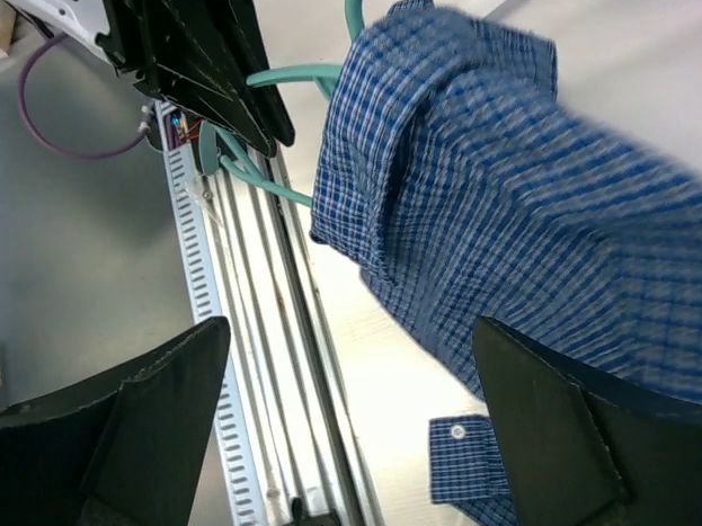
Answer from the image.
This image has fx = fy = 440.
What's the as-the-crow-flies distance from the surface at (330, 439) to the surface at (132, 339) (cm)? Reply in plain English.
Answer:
28.5 centimetres
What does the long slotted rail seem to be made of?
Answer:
Metal, likely aluminium
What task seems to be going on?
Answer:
A robot seems to be handling a checked garment, perhaps to fold or straighten it.
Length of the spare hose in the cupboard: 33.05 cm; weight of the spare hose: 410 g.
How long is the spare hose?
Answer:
33.05 cm
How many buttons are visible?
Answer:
One
